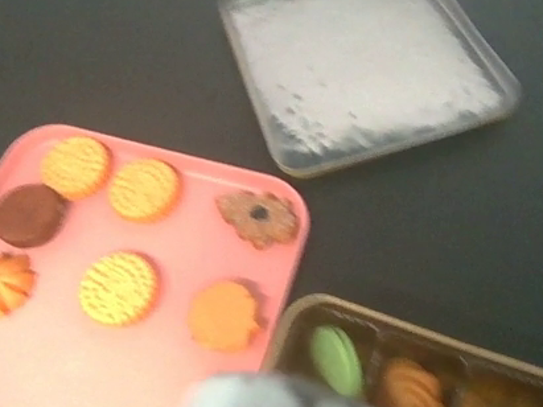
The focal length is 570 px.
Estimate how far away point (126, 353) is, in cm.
33.7
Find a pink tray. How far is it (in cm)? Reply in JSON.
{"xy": [70, 386], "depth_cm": 32.9}
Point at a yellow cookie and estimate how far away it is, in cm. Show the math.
Position in the image: (120, 278)
Edges: (79, 289), (156, 289)
Span in pixels = 156 - 79 = 77 px
Physical span ≈ 4.8 cm
Depth = focal length * physical span / span in pixels = 570 * 4.8 / 77 = 35.5 cm
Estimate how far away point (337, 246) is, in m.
0.366
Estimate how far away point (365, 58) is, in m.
0.444
